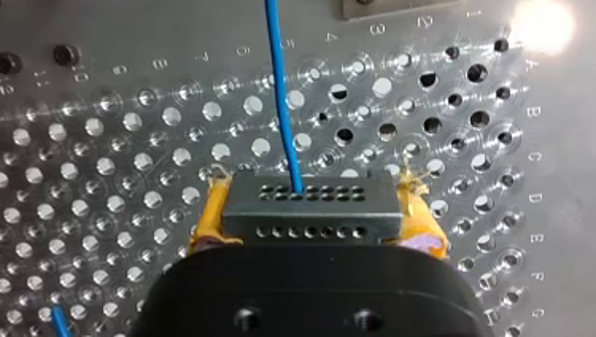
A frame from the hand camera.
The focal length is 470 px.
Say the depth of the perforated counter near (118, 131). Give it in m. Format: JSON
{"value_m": 0.24}

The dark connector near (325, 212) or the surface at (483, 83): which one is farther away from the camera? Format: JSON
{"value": "surface at (483, 83)"}

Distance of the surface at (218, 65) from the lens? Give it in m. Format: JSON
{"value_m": 0.22}

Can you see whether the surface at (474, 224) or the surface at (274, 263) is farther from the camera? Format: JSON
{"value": "surface at (474, 224)"}

